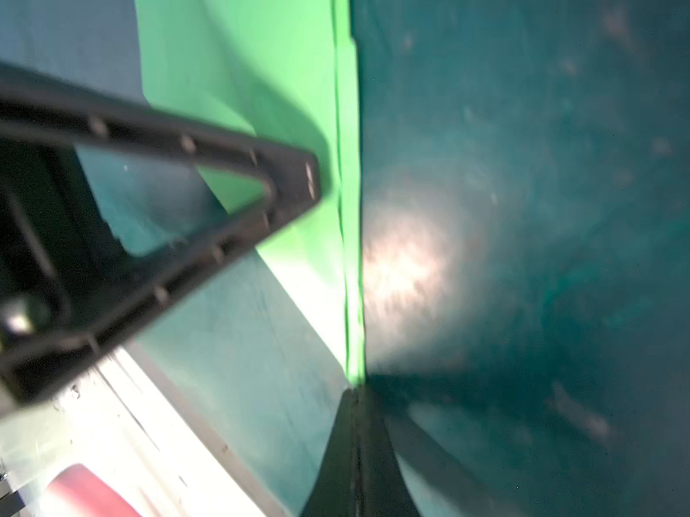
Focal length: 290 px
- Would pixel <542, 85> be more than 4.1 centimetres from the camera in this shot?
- yes
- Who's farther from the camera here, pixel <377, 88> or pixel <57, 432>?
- pixel <57, 432>
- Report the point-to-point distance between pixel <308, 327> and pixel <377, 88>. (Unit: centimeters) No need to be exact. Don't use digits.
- seven centimetres
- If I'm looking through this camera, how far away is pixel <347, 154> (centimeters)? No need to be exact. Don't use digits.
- eight centimetres
